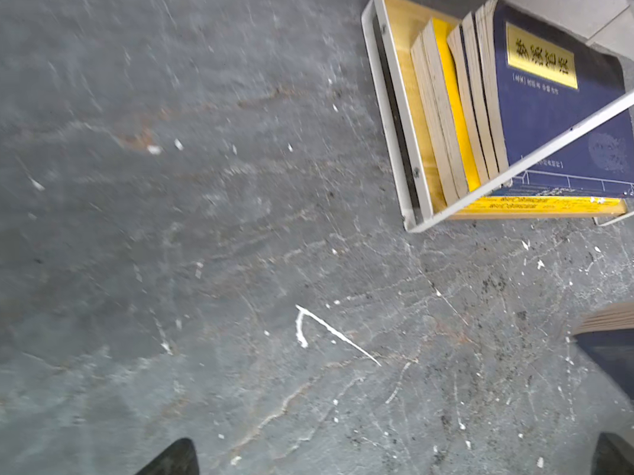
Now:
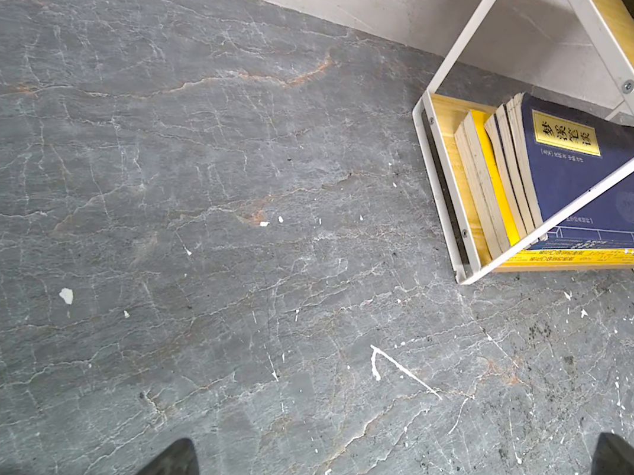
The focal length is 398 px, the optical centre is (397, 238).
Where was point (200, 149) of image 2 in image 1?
[55, 39]
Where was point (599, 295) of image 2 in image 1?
[558, 245]
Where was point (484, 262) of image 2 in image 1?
[437, 207]
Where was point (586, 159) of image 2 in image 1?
[562, 91]
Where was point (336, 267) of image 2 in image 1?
[255, 209]
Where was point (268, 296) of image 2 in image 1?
[159, 246]
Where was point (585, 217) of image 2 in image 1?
[555, 160]
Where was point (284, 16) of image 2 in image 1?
out of view
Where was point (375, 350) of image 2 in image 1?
[302, 311]
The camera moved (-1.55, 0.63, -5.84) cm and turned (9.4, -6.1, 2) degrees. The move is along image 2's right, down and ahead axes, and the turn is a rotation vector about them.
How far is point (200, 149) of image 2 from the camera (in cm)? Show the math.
In image 1: (55, 39)
Lens distortion: small, but non-square pixels can throw off triangulation
Depth: about 32.7 cm
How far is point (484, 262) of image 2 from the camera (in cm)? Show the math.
In image 1: (437, 207)
Lens distortion: small
Corrected for the turn = (437, 207) rotated by (-9.4, 6.1, -2) degrees = (481, 270)
Parallax in y = 270 - 262 = 8 px, too small to triangulate
Depth: about 35.5 cm
